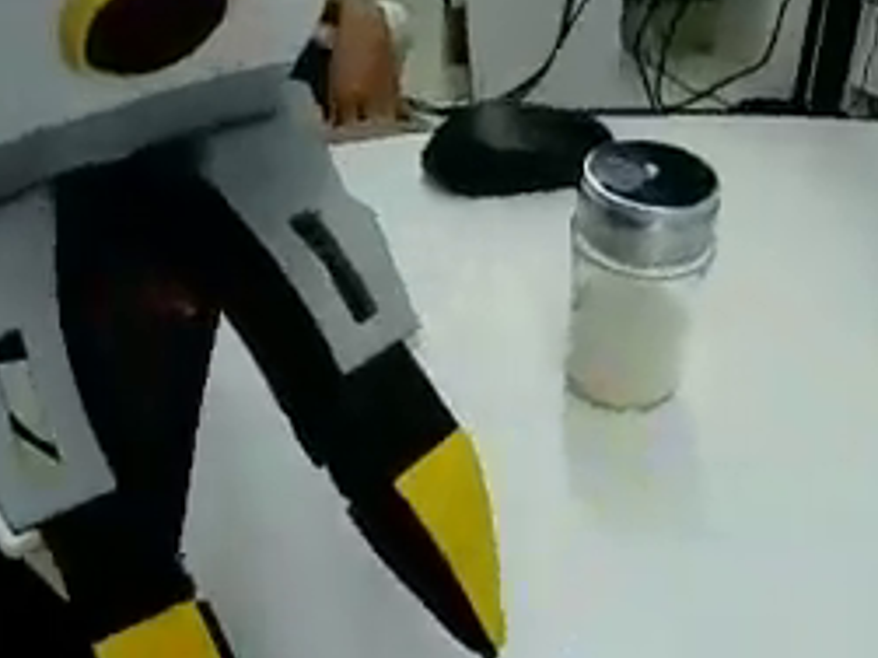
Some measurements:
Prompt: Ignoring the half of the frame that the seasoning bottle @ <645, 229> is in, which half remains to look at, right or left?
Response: left

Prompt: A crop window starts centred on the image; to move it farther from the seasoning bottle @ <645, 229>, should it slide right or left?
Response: left

